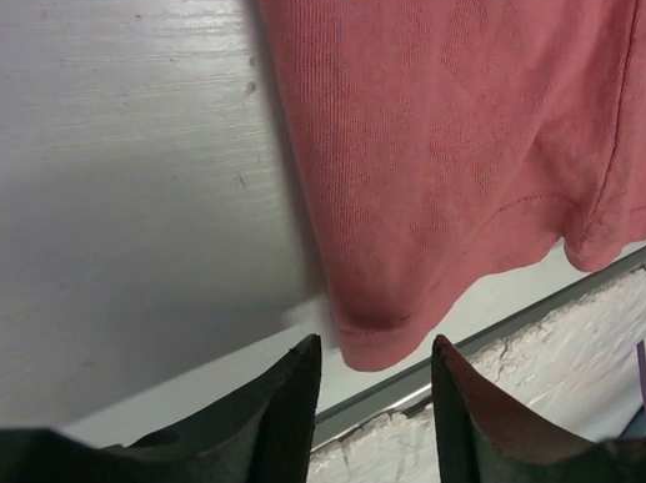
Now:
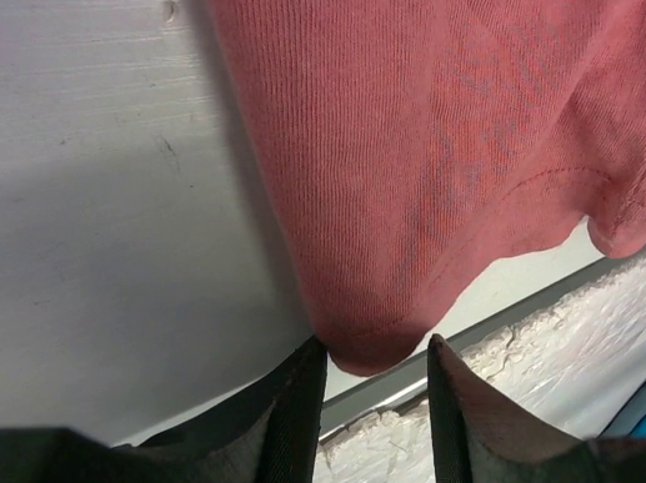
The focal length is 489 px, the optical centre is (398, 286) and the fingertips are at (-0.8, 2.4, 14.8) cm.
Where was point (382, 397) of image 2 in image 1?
[392, 400]
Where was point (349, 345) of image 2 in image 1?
[364, 342]
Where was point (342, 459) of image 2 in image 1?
[358, 456]
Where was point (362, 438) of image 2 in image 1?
[375, 437]
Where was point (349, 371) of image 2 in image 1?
[360, 369]
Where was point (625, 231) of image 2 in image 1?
[590, 246]
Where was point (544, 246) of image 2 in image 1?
[526, 262]
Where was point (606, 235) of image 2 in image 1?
[575, 250]
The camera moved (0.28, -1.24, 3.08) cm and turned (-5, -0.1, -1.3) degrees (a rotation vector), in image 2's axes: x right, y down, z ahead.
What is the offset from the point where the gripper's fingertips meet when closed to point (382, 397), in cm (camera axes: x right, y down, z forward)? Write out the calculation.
Match in image 1: (392, 400)
Lens distortion: small
Without the rotation = (392, 400) rotated by (5, 0.1, 1.3) degrees = (391, 356)
Disparity in y = 356 - 397 = -41 px
Pixels from centre = 356 - 286 = 70 px
Depth = (focal length × move down - pixels from centre × move ahead) / disparity = (489 × (-1.24) - 70 × 3.08) / (-41) = (-606.36 - 215.6) / (-41) = -821.96 / (-41) = 20.0 cm
Right of the camera = (x - centre x) × depth / focal length = (382 - 398) × 20.0 / 489 = -0.7 cm
Down from the camera = (y - centre y) × depth / focal length = (397 - 286) × 20.0 / 489 = 4.5 cm
From the fingertips = (right, down, depth) - fingertips = (-0.7, 4.5, 20.0) - (-0.8, 2.4, 14.8) = (0.1, 2.1, 5.2) cm
Between the fingers? no
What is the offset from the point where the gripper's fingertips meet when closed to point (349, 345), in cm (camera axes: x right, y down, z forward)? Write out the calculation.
Match in image 1: (364, 342)
Lens distortion: small
Without the rotation = (364, 342) rotated by (5, 0.1, 1.3) degrees = (364, 298)
Disparity in y = 298 - 345 = -47 px
Pixels from centre = 298 - 286 = 12 px
Depth = (focal length × move down - pixels from centre × move ahead) / disparity = (489 × (-1.24) - 12 × 3.08) / (-47) = (-606.36 - 36.96) / (-47) = -643.32 / (-47) = 13.7 cm
Right of the camera = (x - centre x) × depth / focal length = (349 - 398) × 13.7 / 489 = -1.4 cm
Down from the camera = (y - centre y) × depth / focal length = (345 - 286) × 13.7 / 489 = 1.7 cm
From the fingertips = (right, down, depth) - fingertips = (-1.4, 1.7, 13.7) - (-0.8, 2.4, 14.8) = (-0.6, -0.7, -1.1) cm
Between the fingers? maybe
